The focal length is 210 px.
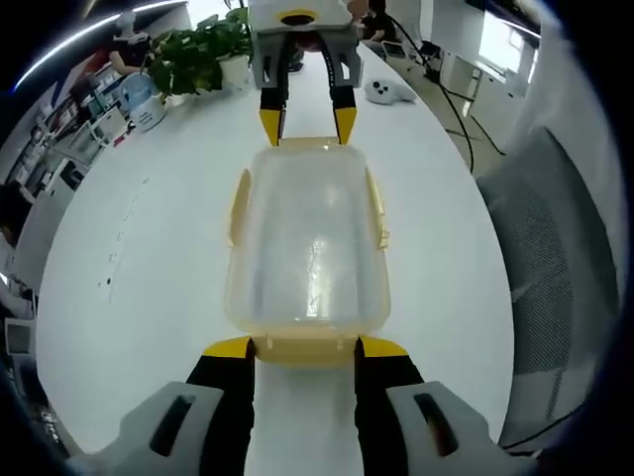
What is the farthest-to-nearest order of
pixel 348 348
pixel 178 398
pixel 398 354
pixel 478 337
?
pixel 478 337
pixel 348 348
pixel 398 354
pixel 178 398

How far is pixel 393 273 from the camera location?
8.06 inches

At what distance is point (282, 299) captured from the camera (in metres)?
0.179

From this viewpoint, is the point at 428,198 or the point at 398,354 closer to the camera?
the point at 398,354

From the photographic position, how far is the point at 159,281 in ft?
0.697

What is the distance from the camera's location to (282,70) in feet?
0.488

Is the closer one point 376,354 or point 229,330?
point 376,354

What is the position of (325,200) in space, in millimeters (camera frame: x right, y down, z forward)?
(14, -43, 223)

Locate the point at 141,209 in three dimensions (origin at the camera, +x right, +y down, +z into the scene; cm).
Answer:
(-30.1, -5.4, 27.4)

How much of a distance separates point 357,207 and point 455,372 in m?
0.212

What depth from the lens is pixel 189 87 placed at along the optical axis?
0.411m

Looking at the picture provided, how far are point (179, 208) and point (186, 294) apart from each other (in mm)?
135

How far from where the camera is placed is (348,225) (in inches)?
8.40

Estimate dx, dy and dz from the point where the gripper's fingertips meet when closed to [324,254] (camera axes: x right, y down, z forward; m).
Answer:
(0.014, -0.038, 0.075)

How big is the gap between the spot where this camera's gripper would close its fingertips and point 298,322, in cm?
5.0

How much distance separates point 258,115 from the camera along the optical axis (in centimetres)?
36.9

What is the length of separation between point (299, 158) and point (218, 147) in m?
0.197

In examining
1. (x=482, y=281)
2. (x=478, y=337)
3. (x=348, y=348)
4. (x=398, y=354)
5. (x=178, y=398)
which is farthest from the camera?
(x=482, y=281)

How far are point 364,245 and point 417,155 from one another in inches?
8.12

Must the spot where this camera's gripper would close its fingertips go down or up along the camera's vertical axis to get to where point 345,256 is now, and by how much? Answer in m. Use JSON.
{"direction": "up", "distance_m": 0.036}

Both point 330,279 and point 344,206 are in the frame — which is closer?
point 330,279

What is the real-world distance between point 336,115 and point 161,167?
1.181ft

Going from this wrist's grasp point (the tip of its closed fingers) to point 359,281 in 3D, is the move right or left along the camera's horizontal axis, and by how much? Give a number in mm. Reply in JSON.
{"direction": "right", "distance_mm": 45}

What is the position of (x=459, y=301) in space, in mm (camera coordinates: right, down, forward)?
(161, 67, 183)

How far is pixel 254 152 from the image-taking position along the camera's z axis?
307mm

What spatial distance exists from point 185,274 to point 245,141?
24.2 centimetres

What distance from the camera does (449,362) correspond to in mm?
154
